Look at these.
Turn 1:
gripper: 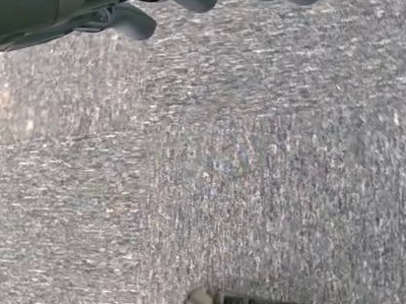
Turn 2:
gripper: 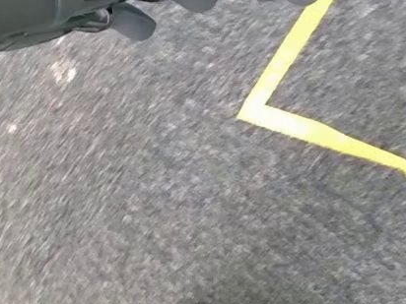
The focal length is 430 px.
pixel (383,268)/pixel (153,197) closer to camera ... Pixel (383,268).
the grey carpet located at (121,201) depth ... 0.526 m.
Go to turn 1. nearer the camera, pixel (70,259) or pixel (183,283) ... Pixel (183,283).
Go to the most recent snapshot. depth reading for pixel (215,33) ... 0.524 m.
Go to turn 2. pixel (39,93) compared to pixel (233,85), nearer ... Pixel (233,85).
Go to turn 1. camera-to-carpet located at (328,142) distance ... 0.427 m.
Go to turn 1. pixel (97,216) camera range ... 0.546 m.
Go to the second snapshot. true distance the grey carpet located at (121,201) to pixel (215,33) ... 0.233 m.
